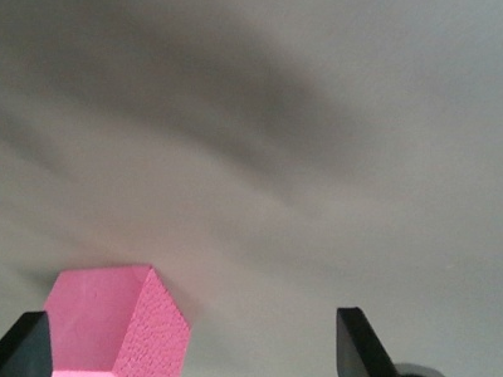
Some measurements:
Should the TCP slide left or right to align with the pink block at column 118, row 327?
left
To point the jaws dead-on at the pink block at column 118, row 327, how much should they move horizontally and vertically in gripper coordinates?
left: 0.039 meters, then down: 0.035 meters
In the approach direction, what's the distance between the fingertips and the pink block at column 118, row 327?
0.058 meters
